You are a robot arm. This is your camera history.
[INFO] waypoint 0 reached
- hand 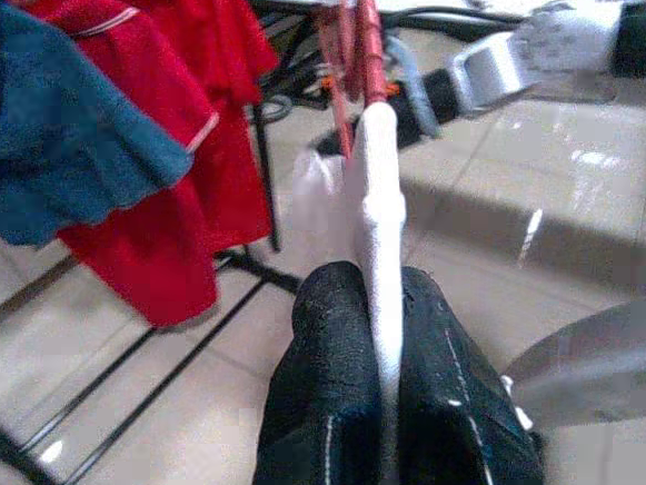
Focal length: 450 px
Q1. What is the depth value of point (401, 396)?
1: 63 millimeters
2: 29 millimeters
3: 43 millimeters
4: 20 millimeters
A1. 1

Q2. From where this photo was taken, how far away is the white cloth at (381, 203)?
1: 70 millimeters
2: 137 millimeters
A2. 1

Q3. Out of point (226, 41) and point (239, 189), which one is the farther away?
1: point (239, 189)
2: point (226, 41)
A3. 1

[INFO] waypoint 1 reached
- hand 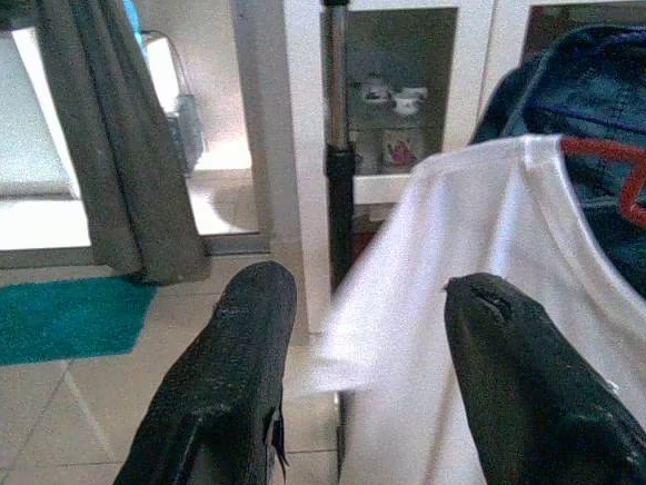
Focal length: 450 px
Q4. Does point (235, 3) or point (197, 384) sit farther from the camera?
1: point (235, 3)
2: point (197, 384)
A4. 1

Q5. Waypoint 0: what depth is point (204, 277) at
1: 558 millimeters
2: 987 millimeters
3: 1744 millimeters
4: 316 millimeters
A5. 2

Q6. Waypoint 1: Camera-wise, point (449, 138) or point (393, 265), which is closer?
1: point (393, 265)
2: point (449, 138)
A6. 1

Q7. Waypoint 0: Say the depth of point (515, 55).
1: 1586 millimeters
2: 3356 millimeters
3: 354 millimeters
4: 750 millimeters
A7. 3

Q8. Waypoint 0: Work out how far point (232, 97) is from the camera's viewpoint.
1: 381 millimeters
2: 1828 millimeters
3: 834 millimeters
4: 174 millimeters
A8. 3

